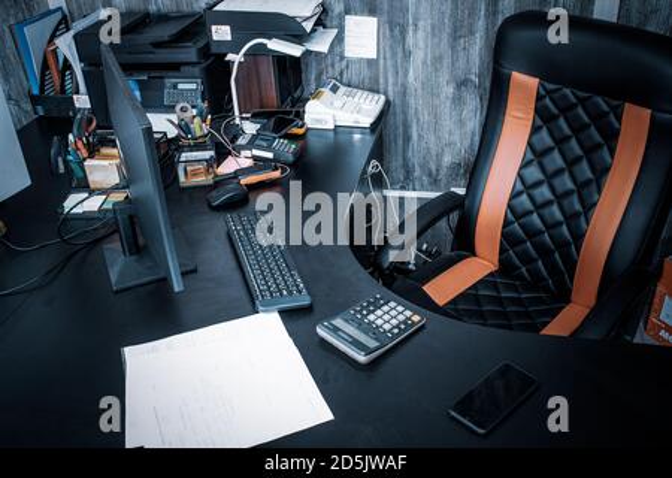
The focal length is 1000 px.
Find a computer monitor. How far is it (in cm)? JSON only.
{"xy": [142, 194], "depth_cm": 159.6}
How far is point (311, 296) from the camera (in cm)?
167.2
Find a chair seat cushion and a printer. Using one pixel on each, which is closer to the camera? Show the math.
Chair seat cushion: pixel (486, 298), depth ≈ 198.2 cm
Printer: pixel (159, 63), depth ≈ 226.5 cm
Depths: 198.2 < 226.5
Closer to the camera: chair seat cushion
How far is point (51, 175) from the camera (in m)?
2.128
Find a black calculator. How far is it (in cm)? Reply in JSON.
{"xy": [369, 327], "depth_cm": 156.8}
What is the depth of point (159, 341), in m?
1.586
